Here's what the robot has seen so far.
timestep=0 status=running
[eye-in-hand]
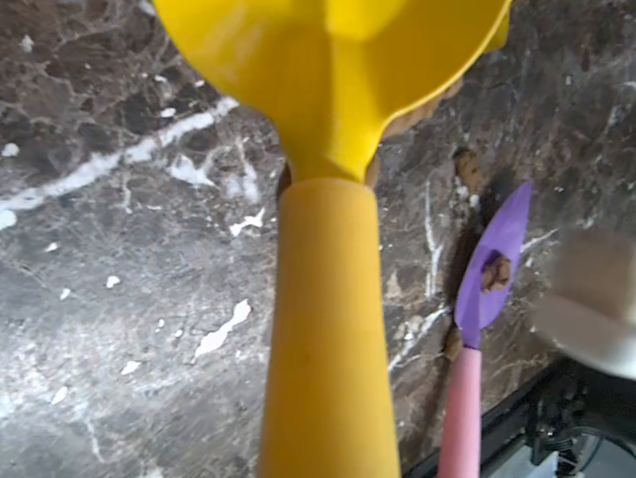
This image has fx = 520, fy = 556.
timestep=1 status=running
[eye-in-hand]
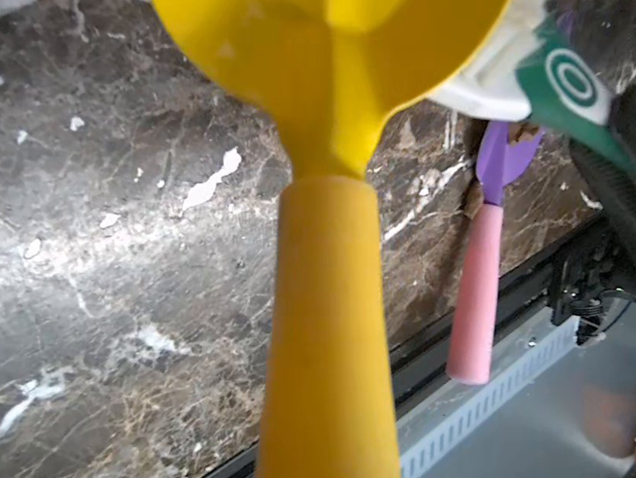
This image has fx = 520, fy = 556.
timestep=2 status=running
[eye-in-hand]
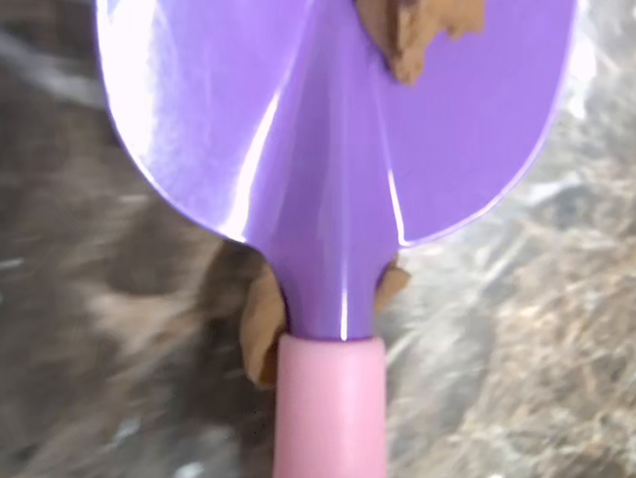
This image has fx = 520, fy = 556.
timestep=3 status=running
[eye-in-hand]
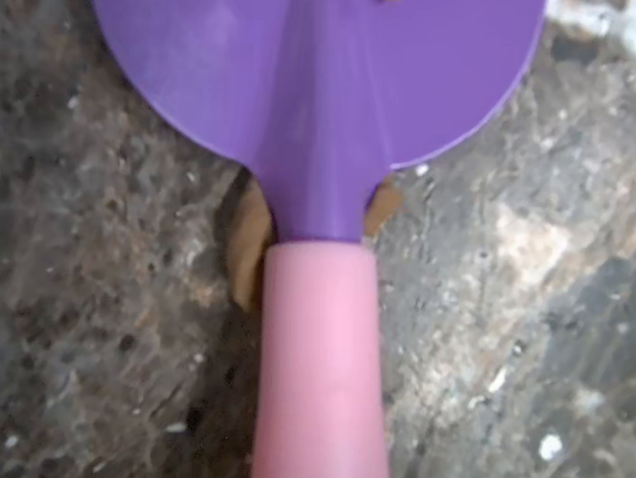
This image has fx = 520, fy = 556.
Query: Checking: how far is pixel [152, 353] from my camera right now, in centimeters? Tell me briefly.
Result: The distance from the camera to pixel [152, 353] is 9.1 centimetres.
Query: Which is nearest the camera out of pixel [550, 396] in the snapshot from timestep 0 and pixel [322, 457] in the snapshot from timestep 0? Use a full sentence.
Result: Checking pixel [550, 396] in the snapshot from timestep 0 against pixel [322, 457] in the snapshot from timestep 0, the one with less depth is pixel [322, 457] in the snapshot from timestep 0.
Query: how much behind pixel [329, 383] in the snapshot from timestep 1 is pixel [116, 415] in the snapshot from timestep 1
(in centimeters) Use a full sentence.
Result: Subtracting the depth of pixel [329, 383] in the snapshot from timestep 1 from that of pixel [116, 415] in the snapshot from timestep 1 gives 14.0 centimetres.
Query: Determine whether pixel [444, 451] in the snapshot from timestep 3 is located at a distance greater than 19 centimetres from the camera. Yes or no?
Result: No
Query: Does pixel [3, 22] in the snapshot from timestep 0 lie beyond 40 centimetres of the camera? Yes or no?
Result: No
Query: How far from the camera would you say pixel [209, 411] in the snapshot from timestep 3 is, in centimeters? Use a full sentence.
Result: The camera is separated from pixel [209, 411] in the snapshot from timestep 3 by 9.3 centimetres.
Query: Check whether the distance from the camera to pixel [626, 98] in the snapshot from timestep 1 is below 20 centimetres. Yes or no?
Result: Yes
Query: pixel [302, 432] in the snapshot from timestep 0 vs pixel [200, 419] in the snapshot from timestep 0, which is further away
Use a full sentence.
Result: Of pixel [302, 432] in the snapshot from timestep 0 and pixel [200, 419] in the snapshot from timestep 0, the camera is farther from pixel [200, 419] in the snapshot from timestep 0.
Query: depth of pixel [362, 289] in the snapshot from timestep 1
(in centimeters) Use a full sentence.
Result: Measured from the camera, pixel [362, 289] in the snapshot from timestep 1 is 8.1 centimetres away.
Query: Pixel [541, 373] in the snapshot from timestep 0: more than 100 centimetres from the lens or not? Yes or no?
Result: No
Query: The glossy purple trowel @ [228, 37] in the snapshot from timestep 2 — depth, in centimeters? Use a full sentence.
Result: The depth of the glossy purple trowel @ [228, 37] in the snapshot from timestep 2 is 8.0 centimetres.
